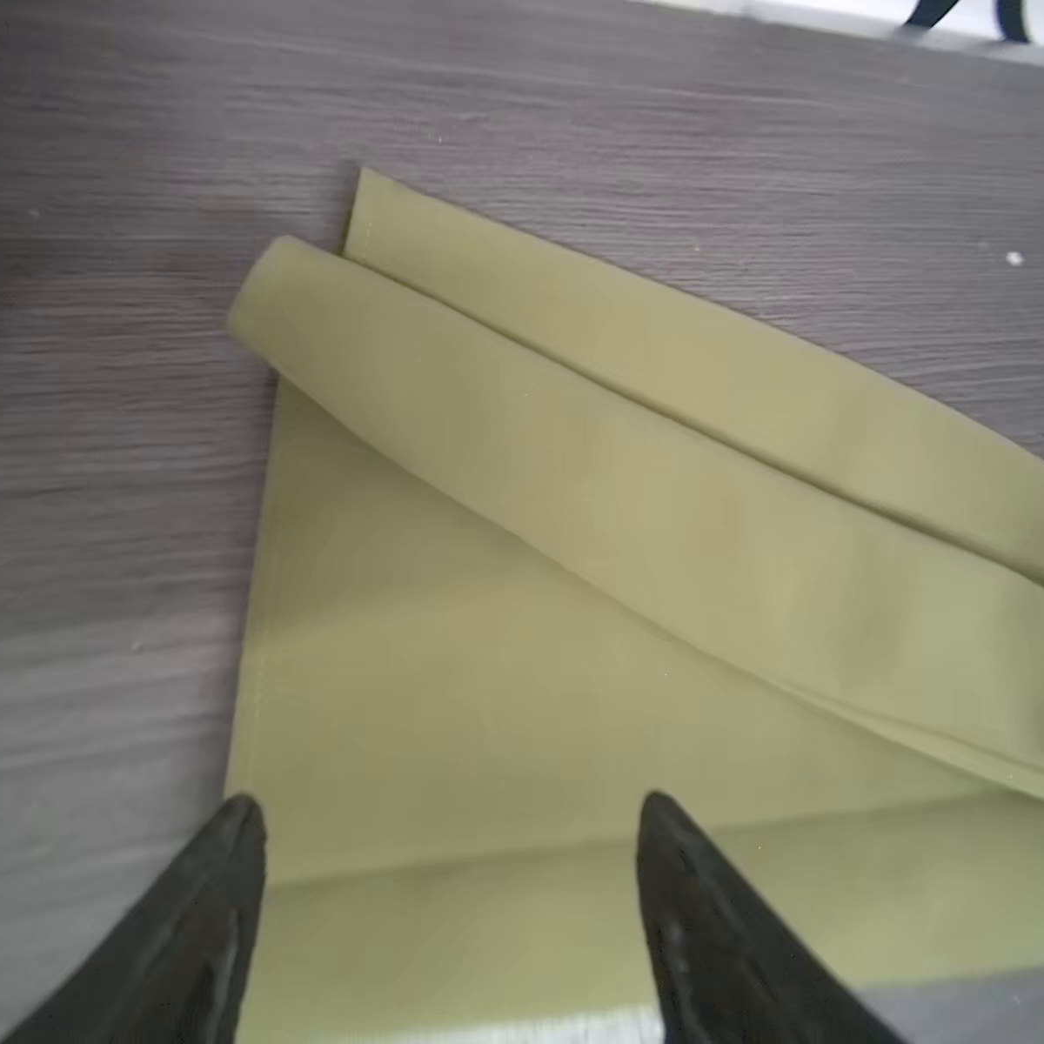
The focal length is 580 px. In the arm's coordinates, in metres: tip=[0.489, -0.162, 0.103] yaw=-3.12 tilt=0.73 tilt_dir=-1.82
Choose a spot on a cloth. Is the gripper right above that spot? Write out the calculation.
Cloth: pixel (639, 552)
Going straight down, the gripper lands at: (370, 752)
Gap right in the image ~ 0.090 m
Gap up in the image ~ 0.057 m
Image right, in the arm's axes = (cos(yaw), sin(yaw)) = (cos(-3.12), sin(-3.12)) = (-1.000, -0.022)
Image up, in the arm's axes = (-sin(yaw), cos(yaw)) = (0.022, -1.000)
Move = gap right * image right + gap up * image up = 0.090 * (-1.000, -0.022) + 0.057 * (0.022, -1.000) = (-0.089, -0.059) m
Target = tip + move = (0.489, -0.162) + (-0.089, -0.059) = (0.400, -0.221) m
Length of the move = sqrt((-0.089)**2 + (-0.059)**2) = 0.107 m
Lined up (within 0.02 m)? 0.107 >= 0.02, so no
